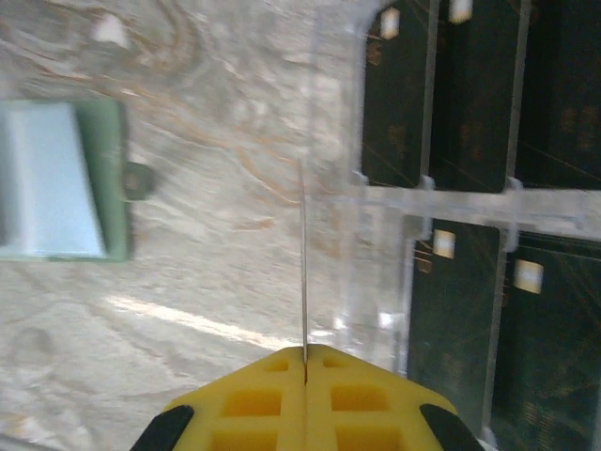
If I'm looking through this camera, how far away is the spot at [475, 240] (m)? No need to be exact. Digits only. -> 0.14
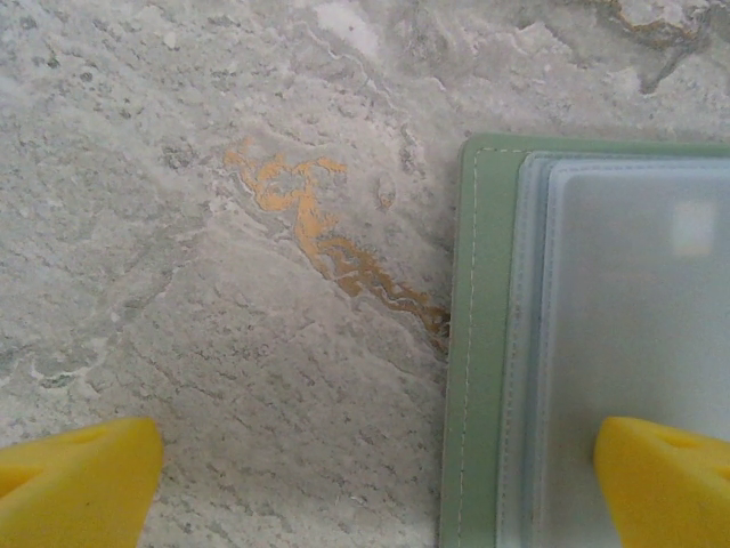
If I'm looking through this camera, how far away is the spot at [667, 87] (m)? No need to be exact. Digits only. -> 0.10
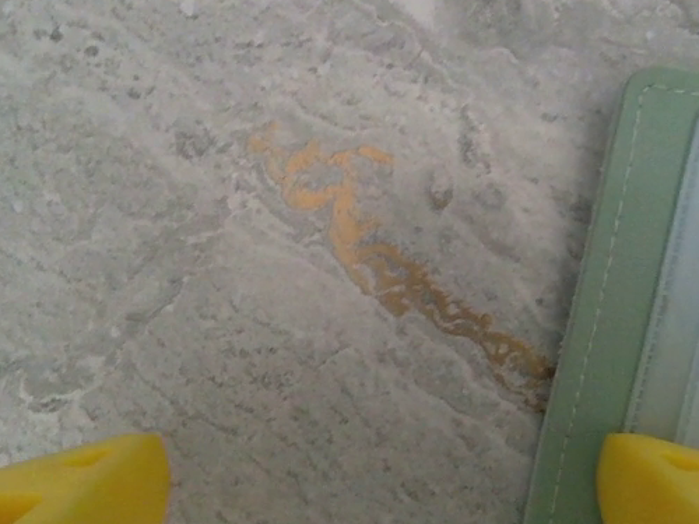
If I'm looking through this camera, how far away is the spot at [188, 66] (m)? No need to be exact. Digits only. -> 0.11
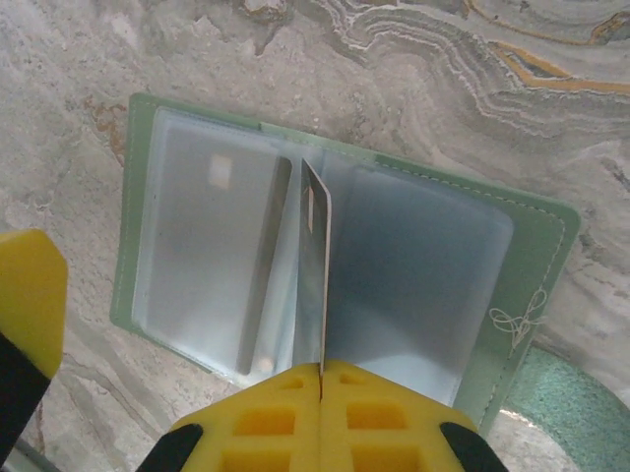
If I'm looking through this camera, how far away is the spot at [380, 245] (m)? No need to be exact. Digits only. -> 0.12
